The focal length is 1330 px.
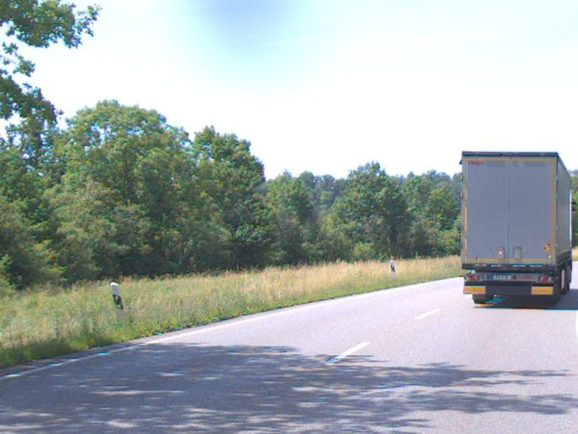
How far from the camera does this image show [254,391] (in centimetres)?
1472

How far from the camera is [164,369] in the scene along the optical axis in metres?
17.6

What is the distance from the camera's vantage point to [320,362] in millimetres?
18520

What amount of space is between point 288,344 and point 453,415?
9.69m

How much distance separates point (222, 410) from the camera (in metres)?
13.0

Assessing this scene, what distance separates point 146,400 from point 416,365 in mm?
5087

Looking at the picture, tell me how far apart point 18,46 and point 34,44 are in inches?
73.5

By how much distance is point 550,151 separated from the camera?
111 feet

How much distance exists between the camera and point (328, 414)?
12.6 metres

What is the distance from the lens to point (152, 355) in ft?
65.5

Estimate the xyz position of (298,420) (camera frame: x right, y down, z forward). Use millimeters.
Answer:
(86, 1773, 12284)

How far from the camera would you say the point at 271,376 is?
16.4 m

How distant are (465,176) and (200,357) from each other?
52.9 feet

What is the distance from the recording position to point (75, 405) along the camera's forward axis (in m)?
13.6

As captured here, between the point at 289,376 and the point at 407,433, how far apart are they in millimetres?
5304

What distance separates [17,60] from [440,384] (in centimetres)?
985

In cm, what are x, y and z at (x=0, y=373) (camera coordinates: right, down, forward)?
(-360, 189, 1748)

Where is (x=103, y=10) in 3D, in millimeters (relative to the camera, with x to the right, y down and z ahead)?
(-2676, -2882, 20208)
